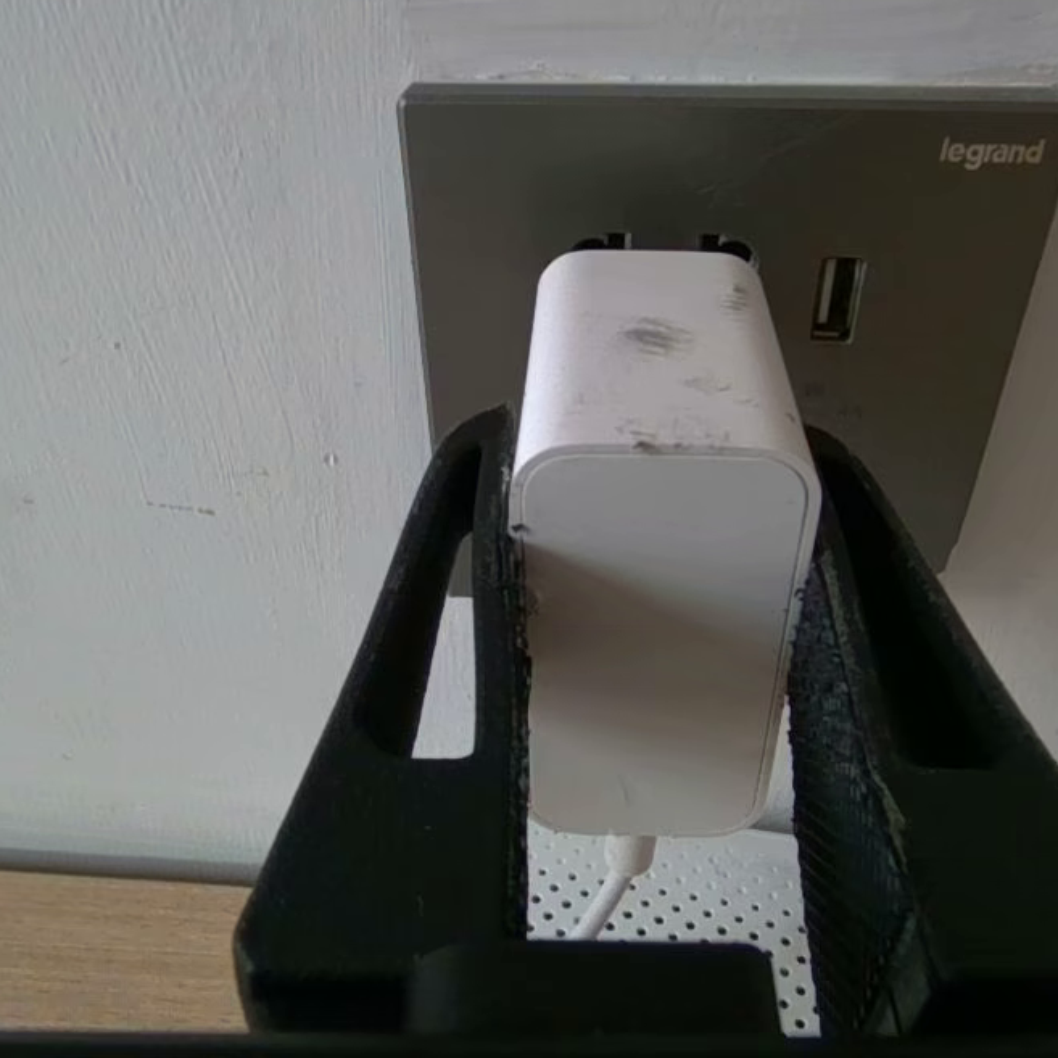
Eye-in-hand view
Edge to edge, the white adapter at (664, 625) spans 3.0 cm.
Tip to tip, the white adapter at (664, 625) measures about 7.2 cm.
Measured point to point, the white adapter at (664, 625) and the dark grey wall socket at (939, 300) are 6.4 cm apart.
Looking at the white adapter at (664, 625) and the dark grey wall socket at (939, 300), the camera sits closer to the white adapter.
